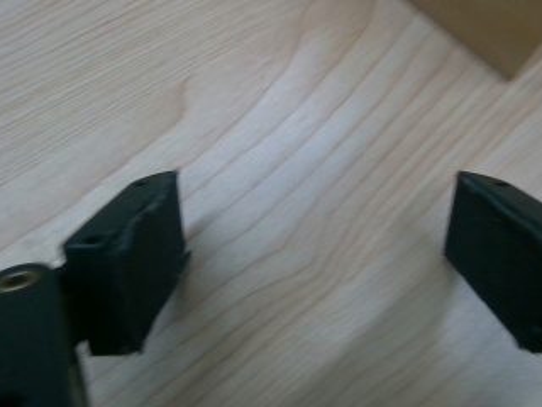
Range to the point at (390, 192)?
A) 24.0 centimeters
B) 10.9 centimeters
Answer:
B) 10.9 centimeters
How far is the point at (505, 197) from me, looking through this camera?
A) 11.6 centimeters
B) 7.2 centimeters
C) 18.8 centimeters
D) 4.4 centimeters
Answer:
B) 7.2 centimeters
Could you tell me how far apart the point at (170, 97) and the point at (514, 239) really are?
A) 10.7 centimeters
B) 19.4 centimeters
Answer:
A) 10.7 centimeters
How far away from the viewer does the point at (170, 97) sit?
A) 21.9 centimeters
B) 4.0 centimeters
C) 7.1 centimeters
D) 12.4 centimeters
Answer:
D) 12.4 centimeters
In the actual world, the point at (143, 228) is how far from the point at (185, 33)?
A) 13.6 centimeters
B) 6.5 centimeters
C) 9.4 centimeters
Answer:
C) 9.4 centimeters
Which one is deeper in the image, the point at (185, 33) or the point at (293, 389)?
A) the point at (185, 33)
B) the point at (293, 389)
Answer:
A) the point at (185, 33)
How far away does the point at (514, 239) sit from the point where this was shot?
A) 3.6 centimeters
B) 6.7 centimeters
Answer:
B) 6.7 centimeters
